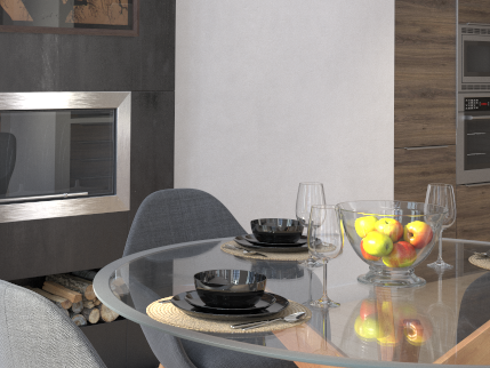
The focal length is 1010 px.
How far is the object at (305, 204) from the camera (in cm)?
275.3
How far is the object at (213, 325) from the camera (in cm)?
221.2
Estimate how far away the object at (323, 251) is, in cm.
228.8
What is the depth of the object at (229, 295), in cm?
220.9
